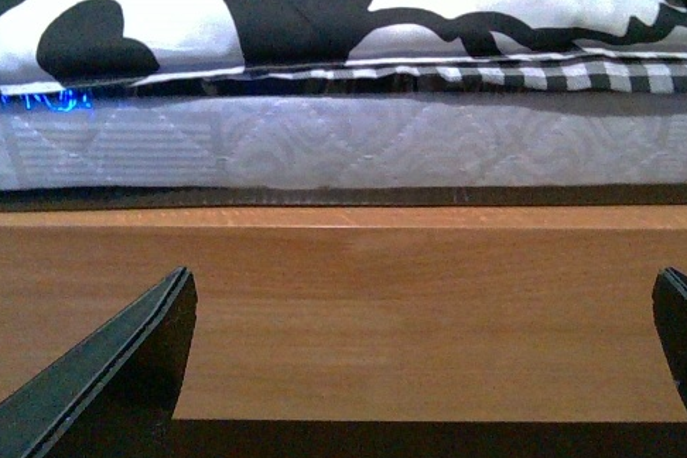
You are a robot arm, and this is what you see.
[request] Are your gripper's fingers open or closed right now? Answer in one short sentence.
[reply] My gripper's fingers are open, spread wide apart.
[request] Is the bed rail at column 417, row 301 at a distance of less than 30 cm from the tips of the gripper fingers? (Y/N)
[reply] Y
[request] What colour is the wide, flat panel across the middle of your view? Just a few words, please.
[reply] Light brown
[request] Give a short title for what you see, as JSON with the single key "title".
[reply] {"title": "Side View of a Bed"}
